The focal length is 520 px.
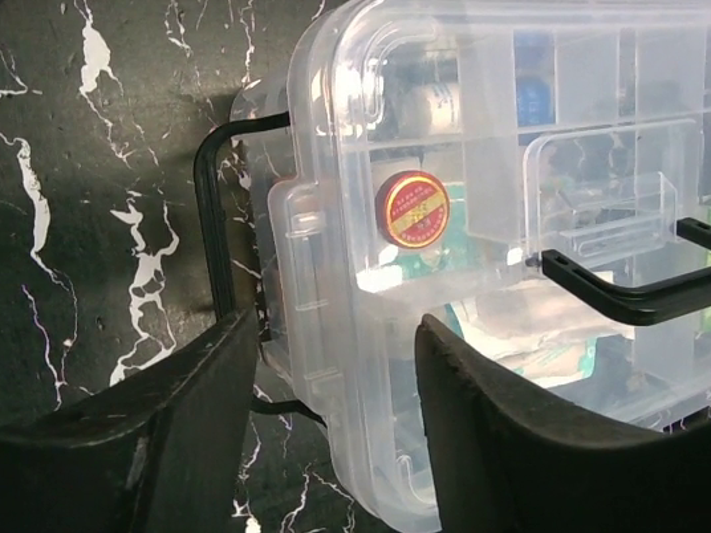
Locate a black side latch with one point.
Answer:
[210, 199]

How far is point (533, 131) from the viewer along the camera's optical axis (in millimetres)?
162

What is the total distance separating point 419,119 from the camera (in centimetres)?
14.4

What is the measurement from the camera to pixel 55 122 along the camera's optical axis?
0.709 feet

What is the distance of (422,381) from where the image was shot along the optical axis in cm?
12.4

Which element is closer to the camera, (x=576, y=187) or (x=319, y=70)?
(x=319, y=70)

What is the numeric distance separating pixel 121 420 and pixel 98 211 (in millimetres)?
186

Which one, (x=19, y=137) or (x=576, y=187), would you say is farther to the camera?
(x=19, y=137)

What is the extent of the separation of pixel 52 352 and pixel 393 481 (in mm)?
167

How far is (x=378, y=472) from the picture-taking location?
6.27 inches

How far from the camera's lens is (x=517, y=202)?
16.5cm

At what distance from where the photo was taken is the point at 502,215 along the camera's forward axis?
164 millimetres

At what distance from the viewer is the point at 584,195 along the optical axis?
0.175m

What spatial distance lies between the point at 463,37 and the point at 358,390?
0.344 ft

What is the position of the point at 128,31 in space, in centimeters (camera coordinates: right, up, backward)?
(-10.0, 10.4, -22.2)

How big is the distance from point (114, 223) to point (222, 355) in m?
0.158

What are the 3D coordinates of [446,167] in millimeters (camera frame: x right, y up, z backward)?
(26, 29, -152)

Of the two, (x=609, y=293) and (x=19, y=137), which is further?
(x=19, y=137)
